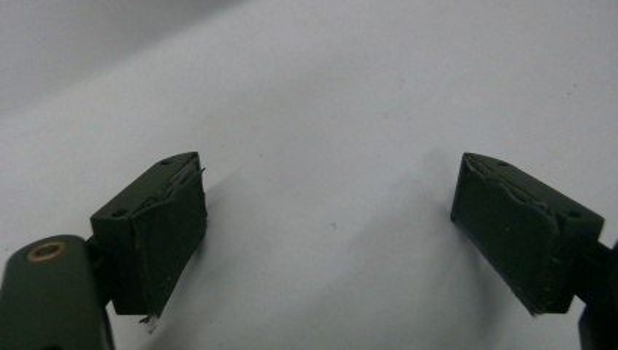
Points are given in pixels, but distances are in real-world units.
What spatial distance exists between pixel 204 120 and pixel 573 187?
0.133 m

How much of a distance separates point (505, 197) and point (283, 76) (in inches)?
3.58

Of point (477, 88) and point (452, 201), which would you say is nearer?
point (452, 201)

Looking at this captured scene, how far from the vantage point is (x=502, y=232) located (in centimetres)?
7.3

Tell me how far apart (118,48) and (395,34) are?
120mm

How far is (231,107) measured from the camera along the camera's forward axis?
0.397ft

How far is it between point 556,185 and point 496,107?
0.036 m

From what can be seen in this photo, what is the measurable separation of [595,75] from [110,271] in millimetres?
184

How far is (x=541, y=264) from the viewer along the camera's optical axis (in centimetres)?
6.3

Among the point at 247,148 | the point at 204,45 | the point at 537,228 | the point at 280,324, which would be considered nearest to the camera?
the point at 537,228

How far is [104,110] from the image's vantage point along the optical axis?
4.71 inches

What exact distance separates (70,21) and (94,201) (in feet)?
0.305

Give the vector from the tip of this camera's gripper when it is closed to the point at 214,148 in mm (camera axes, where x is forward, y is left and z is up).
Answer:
(2, 44, 12)

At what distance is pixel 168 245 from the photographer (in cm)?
7.2

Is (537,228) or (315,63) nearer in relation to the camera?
(537,228)

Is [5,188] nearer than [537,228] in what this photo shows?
No

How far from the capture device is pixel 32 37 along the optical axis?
0.135 metres

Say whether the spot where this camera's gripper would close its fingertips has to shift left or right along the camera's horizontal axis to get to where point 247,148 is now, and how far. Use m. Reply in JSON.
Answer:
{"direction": "left", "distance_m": 0.032}

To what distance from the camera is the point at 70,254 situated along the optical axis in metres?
0.059

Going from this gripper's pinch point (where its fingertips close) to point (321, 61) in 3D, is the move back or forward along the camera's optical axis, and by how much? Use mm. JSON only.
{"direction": "forward", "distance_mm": 20}

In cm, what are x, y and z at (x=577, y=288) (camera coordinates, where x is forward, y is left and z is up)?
(6.1, -5.2, -2.2)

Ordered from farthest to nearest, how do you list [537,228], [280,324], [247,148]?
[247,148] > [280,324] > [537,228]

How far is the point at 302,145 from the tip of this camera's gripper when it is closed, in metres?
0.018

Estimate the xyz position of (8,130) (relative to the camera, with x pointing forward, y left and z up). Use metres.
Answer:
(0.115, 0.110, 0.016)

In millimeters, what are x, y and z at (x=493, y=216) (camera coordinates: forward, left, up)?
(76, -44, -10)

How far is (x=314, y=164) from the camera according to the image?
4.37 inches

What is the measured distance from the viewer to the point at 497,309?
0.091 m
